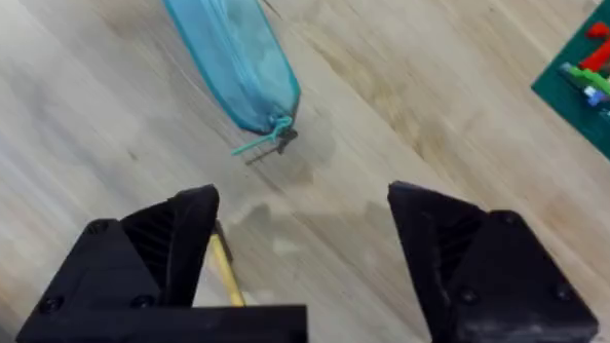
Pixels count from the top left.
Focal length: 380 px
(1) What's the as-the-crow-flies distance from the spot at pixel x=197, y=146 to the spot at pixel x=26, y=234? I need it in centimeters. No need to be exact. Just the number.
Solution: 19
(2) If I'm looking through this camera, how far away is the spot at pixel x=30, y=219? I need it in centimeters. No need to be exact. Just the number.
Solution: 36
(3) Estimate depth: the spot at pixel x=592, y=229. I need it in centimeters. No need to be exact. Just the number.
Solution: 41
(4) Distance from the spot at pixel x=383, y=260 to the spot at pixel x=592, y=229? I need it in centimeters. No need to be exact. Just the number.
Solution: 23
